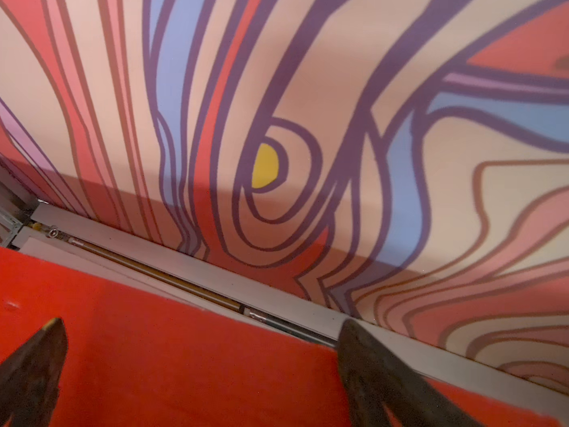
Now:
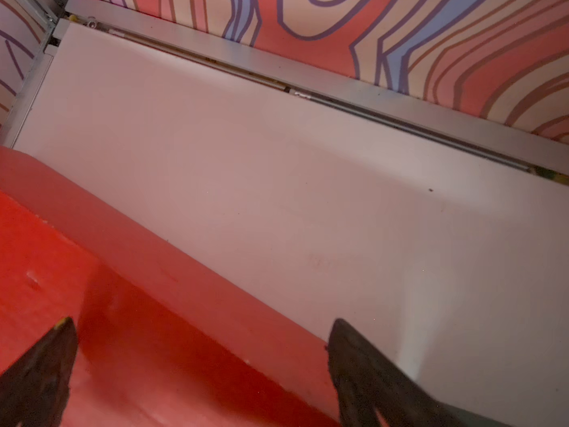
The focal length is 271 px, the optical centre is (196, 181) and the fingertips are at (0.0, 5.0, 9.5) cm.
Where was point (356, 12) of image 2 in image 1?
[291, 258]
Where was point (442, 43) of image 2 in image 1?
[376, 291]
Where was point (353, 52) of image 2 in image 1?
[299, 282]
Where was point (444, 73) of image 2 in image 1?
[388, 310]
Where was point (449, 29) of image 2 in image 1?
[377, 283]
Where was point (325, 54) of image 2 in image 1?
[273, 278]
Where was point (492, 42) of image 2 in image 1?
[419, 298]
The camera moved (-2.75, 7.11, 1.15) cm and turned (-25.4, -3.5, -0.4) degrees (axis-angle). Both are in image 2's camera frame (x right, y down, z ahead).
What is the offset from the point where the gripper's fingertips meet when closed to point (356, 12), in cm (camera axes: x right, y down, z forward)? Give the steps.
Same point in image 1: (291, 258)
Lens distortion: small, but non-square pixels can throw off triangulation
Depth ≈ 18.1 cm
Right of the camera ≈ 10.7 cm
Down from the camera ≈ -10.6 cm
From the fingertips = (right, down, depth) - fingertips = (10.7, -10.6, 18.1) - (0.0, 5.0, 9.5) = (10.7, -15.6, 8.6) cm
Between the fingers? no
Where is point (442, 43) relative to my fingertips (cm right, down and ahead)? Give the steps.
Same point in image 1: (376, 291)
Lens distortion: small, but non-square pixels can throw off triangulation
Depth ≈ 17.6 cm
Right of the camera ≈ 16.0 cm
Down from the camera ≈ -8.4 cm
From the fingertips = (right, down, depth) - fingertips = (16.0, -8.4, 17.6) - (0.0, 5.0, 9.5) = (16.0, -13.4, 8.1) cm
Between the fingers? no
